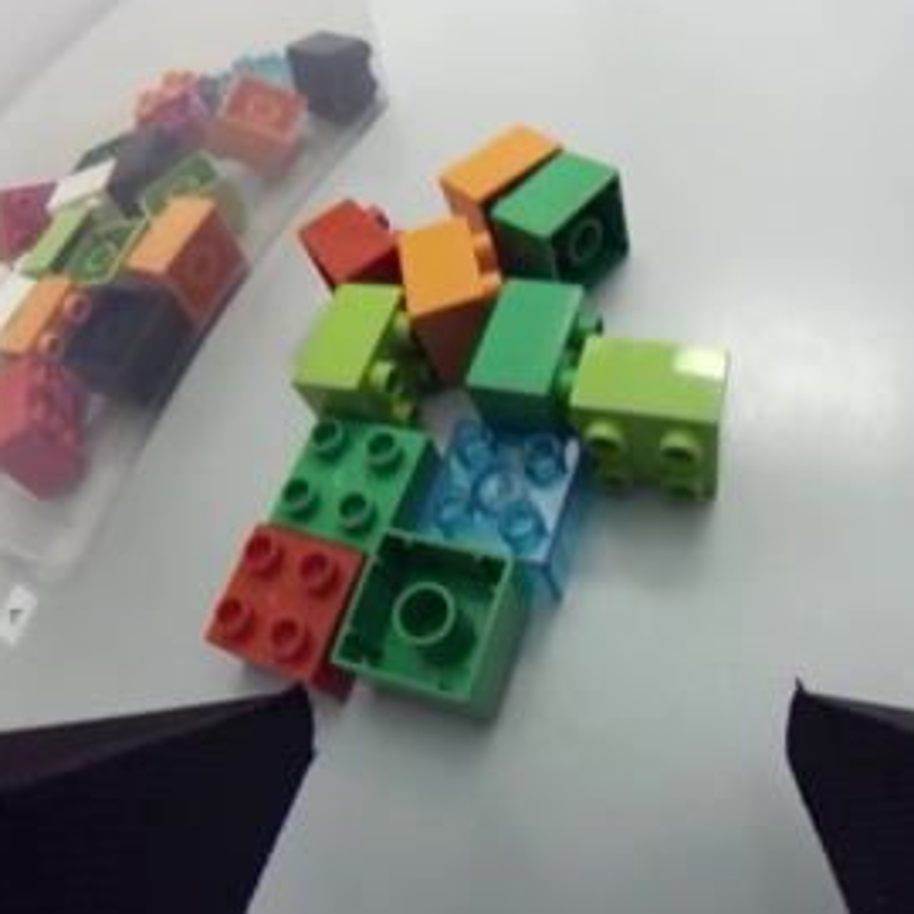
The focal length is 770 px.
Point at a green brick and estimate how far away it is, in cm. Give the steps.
Pixel: (431, 631)
Edges: (411, 692), (460, 547)
Span in pixels = √((460 - 411)² + (692 - 547)²) = 153 px
Real span ≈ 3.3 cm
Depth = focal length · real span / span in pixels = 770 · 3.3 / 153 = 16.6 cm
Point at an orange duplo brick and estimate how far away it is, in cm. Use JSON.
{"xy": [499, 164], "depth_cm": 19.8}
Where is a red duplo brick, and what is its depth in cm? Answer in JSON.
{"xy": [282, 607], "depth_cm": 16.2}
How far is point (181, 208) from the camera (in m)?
0.200
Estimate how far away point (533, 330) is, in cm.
16.8
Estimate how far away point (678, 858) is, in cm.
14.3
